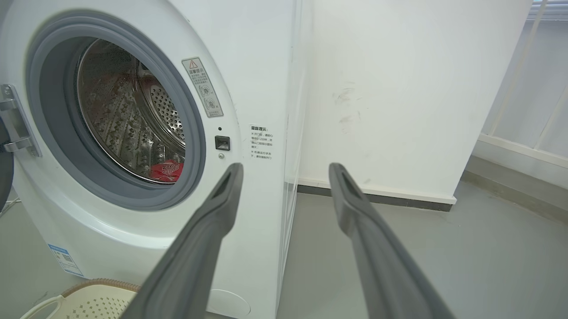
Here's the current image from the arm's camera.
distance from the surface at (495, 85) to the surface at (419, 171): 401 millimeters
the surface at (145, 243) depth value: 455 millimeters
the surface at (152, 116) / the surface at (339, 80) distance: 684 millimeters
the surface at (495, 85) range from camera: 747 millimeters
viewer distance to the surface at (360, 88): 830 millimeters
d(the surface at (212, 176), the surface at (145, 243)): 245 millimeters
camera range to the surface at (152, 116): 745 millimeters
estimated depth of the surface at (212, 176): 368 millimeters
